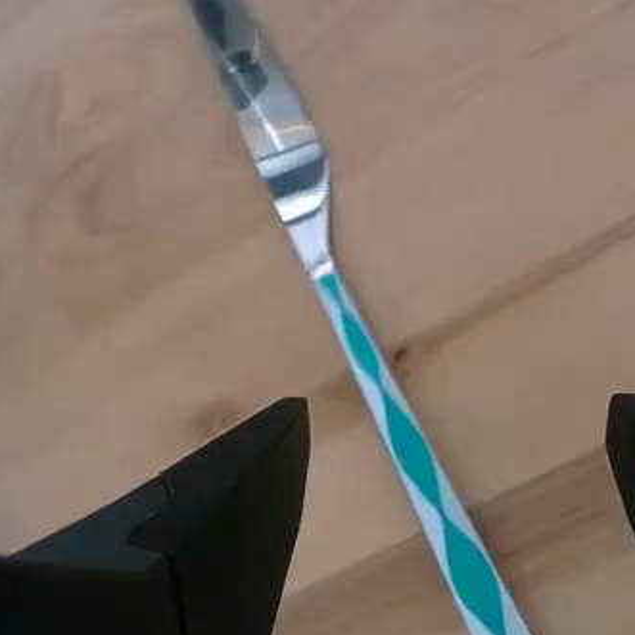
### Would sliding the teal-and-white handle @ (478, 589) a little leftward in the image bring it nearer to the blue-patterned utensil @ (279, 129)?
yes

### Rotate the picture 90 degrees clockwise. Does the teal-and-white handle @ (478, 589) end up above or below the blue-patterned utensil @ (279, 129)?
below

